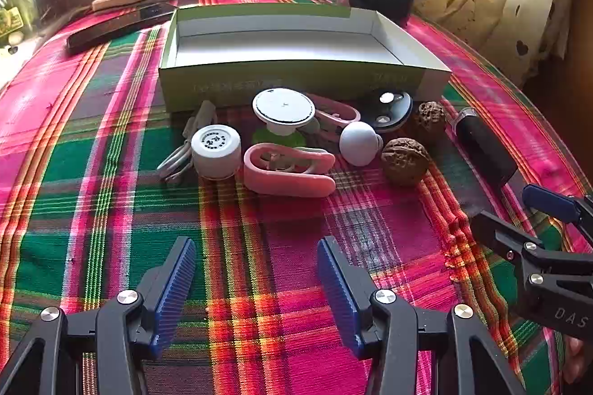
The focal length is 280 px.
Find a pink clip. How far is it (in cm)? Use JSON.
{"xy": [288, 170], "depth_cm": 14.0}
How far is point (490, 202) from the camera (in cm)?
14.5
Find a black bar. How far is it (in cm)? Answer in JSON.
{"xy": [116, 28], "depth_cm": 28.5}
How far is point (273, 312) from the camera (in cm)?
10.7
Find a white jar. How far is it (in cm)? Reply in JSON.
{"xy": [216, 152], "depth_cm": 14.1}
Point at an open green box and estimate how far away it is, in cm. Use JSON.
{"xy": [301, 82], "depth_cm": 18.4}
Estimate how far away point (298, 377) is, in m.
0.089
